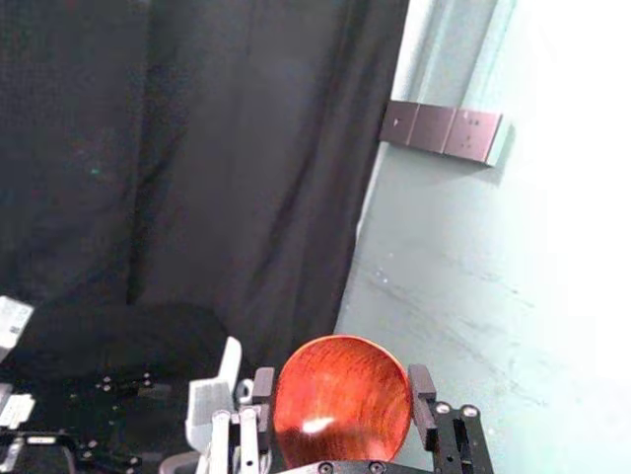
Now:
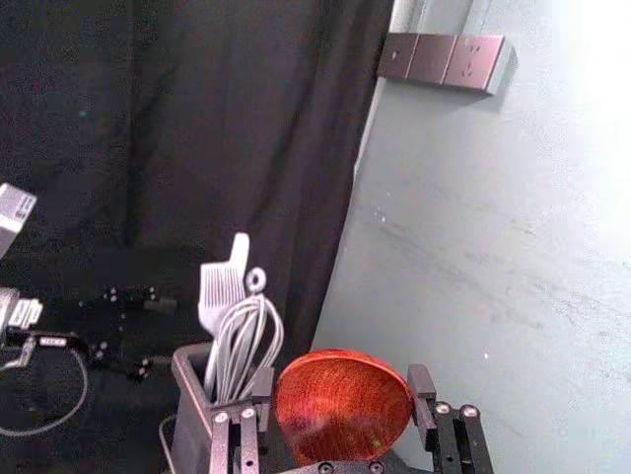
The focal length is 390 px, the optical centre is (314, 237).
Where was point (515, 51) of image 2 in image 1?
[512, 128]
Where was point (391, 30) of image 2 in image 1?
[393, 98]
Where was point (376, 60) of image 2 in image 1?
[378, 125]
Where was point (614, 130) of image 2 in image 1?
[614, 210]
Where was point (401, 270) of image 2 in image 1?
[403, 333]
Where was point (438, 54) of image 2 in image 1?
[438, 124]
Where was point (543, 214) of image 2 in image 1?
[546, 288]
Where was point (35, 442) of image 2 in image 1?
out of view
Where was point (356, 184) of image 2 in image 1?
[359, 243]
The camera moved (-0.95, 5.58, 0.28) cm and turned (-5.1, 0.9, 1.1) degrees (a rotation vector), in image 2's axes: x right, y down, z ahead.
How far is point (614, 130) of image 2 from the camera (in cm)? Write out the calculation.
Same point in image 1: (614, 210)
Lens distortion: small
Corrected for the turn = (614, 210) rotated by (5.1, -0.9, -1.1) degrees = (607, 170)
Parallax in y = 170 - 130 = 40 px
Pixels from centre = 170 - 237 = -67 px
Depth = (focal length * move down - pixels from centre * move ahead) / parallax = (390 * 5.58 - (-67) * 0.28) / 40 = (2176.2 - (-18.76)) / 40 = 2194.96 / 40 = 54.9 cm
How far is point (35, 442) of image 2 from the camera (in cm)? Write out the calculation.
Same point in image 1: out of view, so can't triangulate
Estimated depth ≈ 38.1 cm
